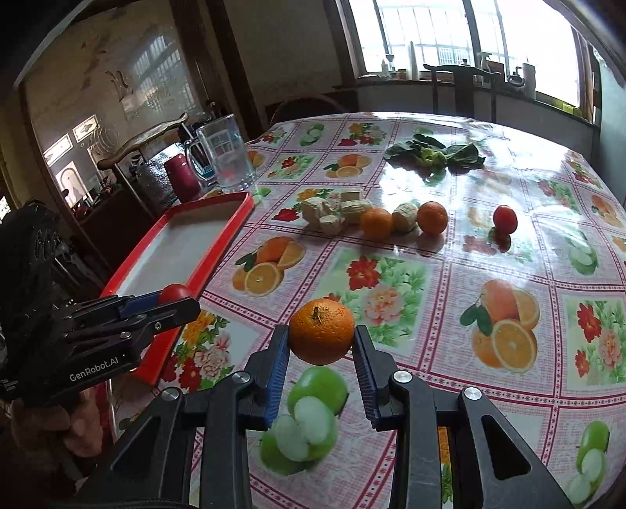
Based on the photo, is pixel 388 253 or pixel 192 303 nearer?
pixel 192 303

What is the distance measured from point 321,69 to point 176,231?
163.3 centimetres

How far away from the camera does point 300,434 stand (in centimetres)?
13.7

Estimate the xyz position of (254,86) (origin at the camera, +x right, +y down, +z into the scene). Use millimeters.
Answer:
(-506, -1434, 1440)

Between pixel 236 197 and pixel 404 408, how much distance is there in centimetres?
37.3

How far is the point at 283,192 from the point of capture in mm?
387

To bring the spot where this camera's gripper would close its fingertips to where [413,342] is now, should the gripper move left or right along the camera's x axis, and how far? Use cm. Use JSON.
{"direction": "right", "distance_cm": 7.1}

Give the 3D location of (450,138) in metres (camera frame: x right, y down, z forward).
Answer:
(0.261, -0.260, 0.374)

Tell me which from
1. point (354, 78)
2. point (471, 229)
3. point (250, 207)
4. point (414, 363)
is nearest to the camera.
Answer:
point (414, 363)

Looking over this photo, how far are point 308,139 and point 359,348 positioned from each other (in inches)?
20.41

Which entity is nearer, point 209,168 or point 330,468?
point 330,468

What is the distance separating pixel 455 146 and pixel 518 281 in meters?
0.290

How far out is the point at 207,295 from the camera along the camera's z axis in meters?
0.253

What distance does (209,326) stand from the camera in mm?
221

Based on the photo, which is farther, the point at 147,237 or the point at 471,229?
the point at 147,237

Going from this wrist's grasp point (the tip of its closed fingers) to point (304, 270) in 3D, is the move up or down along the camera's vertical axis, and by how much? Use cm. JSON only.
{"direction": "up", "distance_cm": 3.5}

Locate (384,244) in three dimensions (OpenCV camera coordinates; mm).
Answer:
(69, -27, 250)

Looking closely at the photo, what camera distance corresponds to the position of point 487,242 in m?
0.217

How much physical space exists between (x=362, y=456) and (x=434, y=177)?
1.186 ft

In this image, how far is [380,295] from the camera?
0.675ft

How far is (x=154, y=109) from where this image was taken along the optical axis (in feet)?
3.411

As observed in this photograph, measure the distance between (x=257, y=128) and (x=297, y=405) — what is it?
6.592ft

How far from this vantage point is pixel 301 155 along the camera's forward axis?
47.3cm

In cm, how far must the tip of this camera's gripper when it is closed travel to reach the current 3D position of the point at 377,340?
6.7

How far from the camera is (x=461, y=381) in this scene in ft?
0.447

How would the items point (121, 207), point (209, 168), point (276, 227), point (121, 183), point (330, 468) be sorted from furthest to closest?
1. point (121, 207)
2. point (121, 183)
3. point (209, 168)
4. point (276, 227)
5. point (330, 468)

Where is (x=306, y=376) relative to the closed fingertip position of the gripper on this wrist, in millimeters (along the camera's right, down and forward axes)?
(-11, 44, 39)
